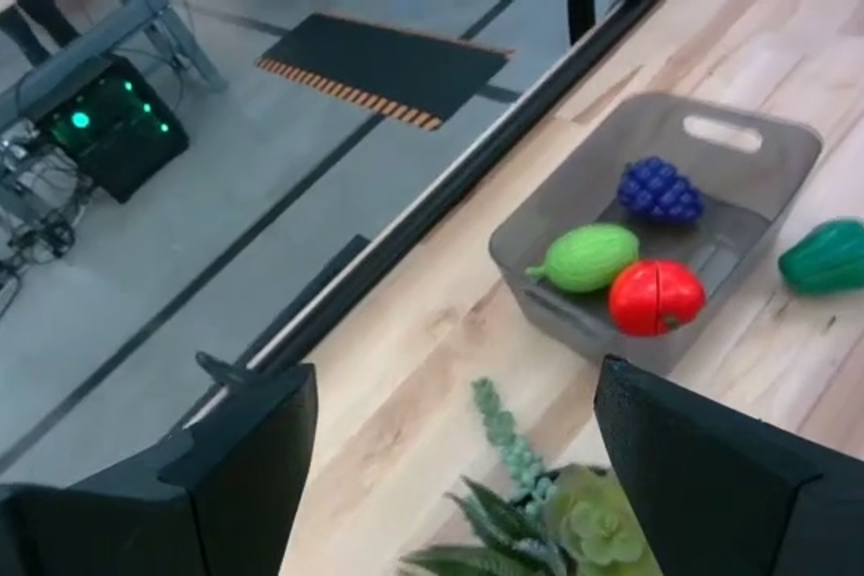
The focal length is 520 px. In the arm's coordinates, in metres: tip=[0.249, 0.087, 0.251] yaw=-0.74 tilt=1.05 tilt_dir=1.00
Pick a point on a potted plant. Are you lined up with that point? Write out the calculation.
Potted plant: at (562, 530)
Going straight down, the gripper lands at: (526, 545)
Offset right in the image: about 0.016 m
Offset up in the image: about 0.013 m
Image right, in the arm's axes = (cos(yaw), sin(yaw)) = (cos(-0.74), sin(-0.74)) = (0.738, -0.674)
Image up, in the arm's axes = (-sin(yaw), cos(yaw)) = (0.674, 0.738)
Move = offset right * image right + offset up * image up = 0.016 * (0.738, -0.674) + 0.013 * (0.674, 0.738) = (0.021, -0.001) m
Target = tip + move = (0.249, 0.087) + (0.021, -0.001) = (0.270, 0.086) m
Length of the move = sqrt(0.021^2 + (-0.001)^2) = 0.021 m
Lined up (within 0.02 m)? 0.021 >= 0.02, so no
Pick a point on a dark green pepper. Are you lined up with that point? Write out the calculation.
Dark green pepper: at (836, 263)
Going straight down, the gripper lands at: (526, 545)
Offset right in the image: about 0.211 m
Offset up in the image: about 0.162 m
Image right, in the arm's axes = (cos(yaw), sin(yaw)) = (cos(-0.74), sin(-0.74)) = (0.738, -0.674)
Image up, in the arm's axes = (-sin(yaw), cos(yaw)) = (0.674, 0.738)
Move = offset right * image right + offset up * image up = 0.211 * (0.738, -0.674) + 0.162 * (0.674, 0.738) = (0.265, -0.023) m
Target = tip + move = (0.249, 0.087) + (0.265, -0.023) = (0.514, 0.064) m
Length of the move = sqrt(0.265^2 + (-0.023)^2) = 0.266 m
Lined up (within 0.02 m)? 0.266 >= 0.02, so no
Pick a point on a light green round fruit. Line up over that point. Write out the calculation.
Light green round fruit: at (594, 250)
Going straight down, the gripper lands at: (526, 545)
Offset right in the image: about 0.073 m
Offset up in the image: about 0.205 m
Image right, in the arm's axes = (cos(yaw), sin(yaw)) = (cos(-0.74), sin(-0.74)) = (0.738, -0.674)
Image up, in the arm's axes = (-sin(yaw), cos(yaw)) = (0.674, 0.738)
Move = offset right * image right + offset up * image up = 0.073 * (0.738, -0.674) + 0.205 * (0.674, 0.738) = (0.192, 0.102) m
Target = tip + move = (0.249, 0.087) + (0.192, 0.102) = (0.441, 0.189) m
Length of the move = sqrt(0.192^2 + 0.102^2) = 0.217 m
Lined up already (within 0.02 m)? 0.217 >= 0.02, so no
